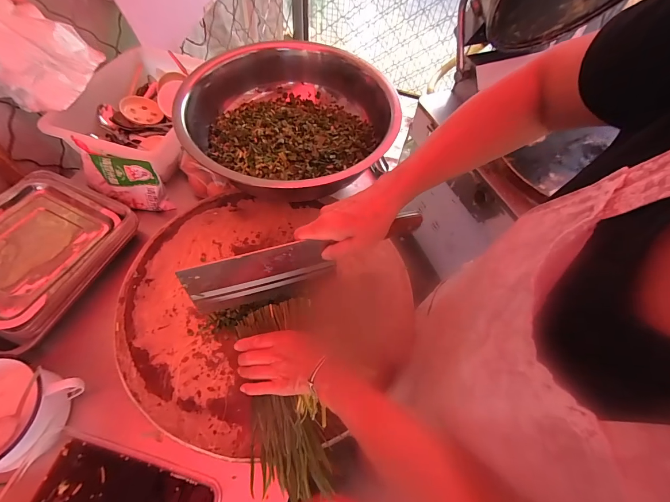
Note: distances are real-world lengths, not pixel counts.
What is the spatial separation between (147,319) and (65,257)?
23.0 cm

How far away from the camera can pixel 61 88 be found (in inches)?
27.76

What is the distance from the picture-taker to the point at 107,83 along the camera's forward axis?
0.875 m

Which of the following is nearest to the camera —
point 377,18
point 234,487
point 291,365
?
point 291,365

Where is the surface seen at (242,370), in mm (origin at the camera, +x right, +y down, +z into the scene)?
(-131, 168, 458)

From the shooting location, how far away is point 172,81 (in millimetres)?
795

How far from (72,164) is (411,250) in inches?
44.98

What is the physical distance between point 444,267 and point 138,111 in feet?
3.683

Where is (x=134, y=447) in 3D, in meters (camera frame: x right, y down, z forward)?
(-0.291, 0.286, 0.472)

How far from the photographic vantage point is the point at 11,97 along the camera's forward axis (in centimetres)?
68.4

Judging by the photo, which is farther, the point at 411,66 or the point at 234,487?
the point at 411,66

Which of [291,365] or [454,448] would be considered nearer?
[454,448]

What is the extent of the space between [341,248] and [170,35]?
1.243 metres

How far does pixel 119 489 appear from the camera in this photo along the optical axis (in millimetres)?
453

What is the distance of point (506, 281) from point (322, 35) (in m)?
1.842

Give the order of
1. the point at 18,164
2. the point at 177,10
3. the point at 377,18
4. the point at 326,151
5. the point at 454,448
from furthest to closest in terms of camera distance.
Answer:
the point at 377,18, the point at 177,10, the point at 18,164, the point at 326,151, the point at 454,448

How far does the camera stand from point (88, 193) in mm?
626

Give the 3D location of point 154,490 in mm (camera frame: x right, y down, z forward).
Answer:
(-255, 337, 459)

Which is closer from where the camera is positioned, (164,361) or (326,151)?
(164,361)

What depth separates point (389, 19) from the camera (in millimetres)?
1525

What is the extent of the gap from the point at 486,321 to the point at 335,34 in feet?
5.955

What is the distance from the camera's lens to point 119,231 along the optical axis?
23.59 inches

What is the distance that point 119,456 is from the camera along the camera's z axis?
47.5 cm
